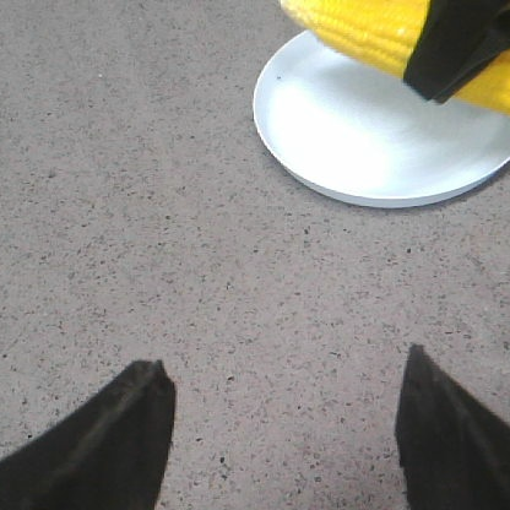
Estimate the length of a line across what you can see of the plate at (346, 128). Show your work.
Physical size ≈ 16.6 cm
Opposite edges: (255, 88), (482, 182)
Size in pixels = √((482 − 255)² + (182 − 88)²) = 246 px
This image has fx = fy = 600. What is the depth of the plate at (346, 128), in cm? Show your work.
Depth = focal length × physical size ÷ size in pixels = 600 × 16.6 ÷ 246 = 40.5 cm
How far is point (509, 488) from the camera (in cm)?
7.8
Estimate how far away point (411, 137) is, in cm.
39.2
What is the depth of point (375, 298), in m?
0.332
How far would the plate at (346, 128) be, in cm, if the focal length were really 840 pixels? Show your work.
Depth = focal length × physical size ÷ size in pixels = 840 × 16.6 ÷ 246 = 56.7 cm
